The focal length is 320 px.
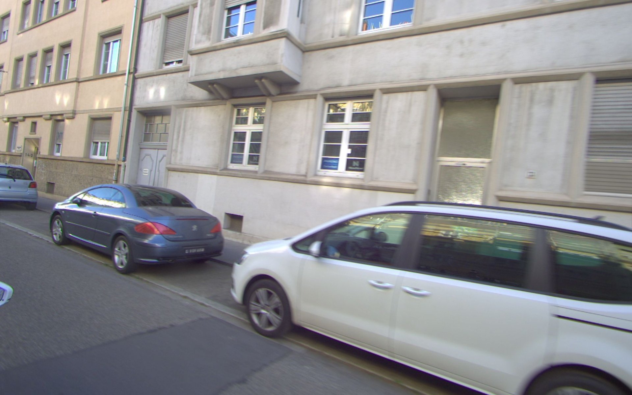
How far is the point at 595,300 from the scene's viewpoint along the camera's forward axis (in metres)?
2.32

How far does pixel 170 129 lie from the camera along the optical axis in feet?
36.5

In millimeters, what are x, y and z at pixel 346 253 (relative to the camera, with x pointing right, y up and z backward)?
(322, -511, -3666)

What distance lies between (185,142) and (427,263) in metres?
9.86

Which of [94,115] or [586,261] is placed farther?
[94,115]

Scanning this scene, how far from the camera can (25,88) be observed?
1766 cm

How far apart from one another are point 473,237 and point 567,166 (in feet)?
13.8

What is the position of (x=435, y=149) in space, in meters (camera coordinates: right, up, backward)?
(2.62, 1.21, -7.18)

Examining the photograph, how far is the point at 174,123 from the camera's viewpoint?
11.1 m

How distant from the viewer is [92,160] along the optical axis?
537 inches

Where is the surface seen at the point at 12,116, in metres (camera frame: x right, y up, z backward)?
(-17.42, 4.94, -18.54)

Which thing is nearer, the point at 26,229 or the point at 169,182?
the point at 26,229

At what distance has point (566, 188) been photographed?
5.57m

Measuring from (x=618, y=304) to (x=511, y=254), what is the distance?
2.27 ft

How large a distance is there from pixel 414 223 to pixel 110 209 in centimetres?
541

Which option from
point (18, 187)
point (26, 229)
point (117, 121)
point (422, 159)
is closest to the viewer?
point (422, 159)

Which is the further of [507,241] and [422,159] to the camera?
[422,159]

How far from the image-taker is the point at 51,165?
15.8 m

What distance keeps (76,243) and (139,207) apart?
9.43 ft

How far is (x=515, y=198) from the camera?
5.87m

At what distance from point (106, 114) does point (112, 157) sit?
6.20 feet

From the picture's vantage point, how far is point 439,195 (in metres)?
7.13

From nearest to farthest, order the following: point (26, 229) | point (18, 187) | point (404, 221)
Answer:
point (404, 221) → point (26, 229) → point (18, 187)
